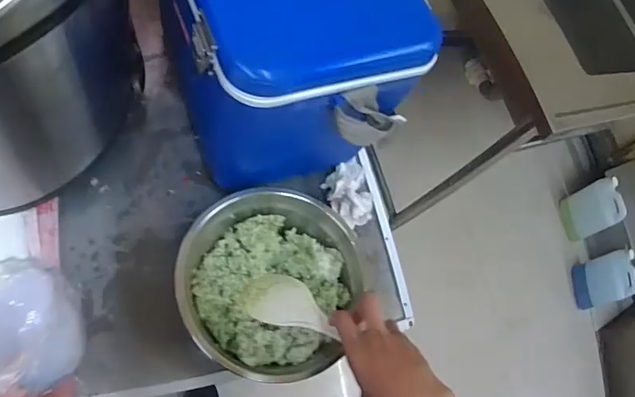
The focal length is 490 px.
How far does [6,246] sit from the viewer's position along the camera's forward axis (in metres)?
0.490

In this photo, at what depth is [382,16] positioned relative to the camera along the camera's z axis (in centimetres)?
43.5

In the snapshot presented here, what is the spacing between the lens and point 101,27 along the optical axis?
1.337ft

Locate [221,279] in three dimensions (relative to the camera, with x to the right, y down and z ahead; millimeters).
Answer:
(-107, 92, 546)

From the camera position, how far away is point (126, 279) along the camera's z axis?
1.749ft

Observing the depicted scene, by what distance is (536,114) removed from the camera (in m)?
0.885

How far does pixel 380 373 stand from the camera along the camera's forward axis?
42.5 centimetres

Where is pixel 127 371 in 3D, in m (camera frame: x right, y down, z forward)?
(-0.204, 0.199, 0.500)

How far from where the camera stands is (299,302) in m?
0.533

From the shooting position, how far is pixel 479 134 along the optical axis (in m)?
1.891

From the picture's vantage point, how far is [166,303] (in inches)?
21.32
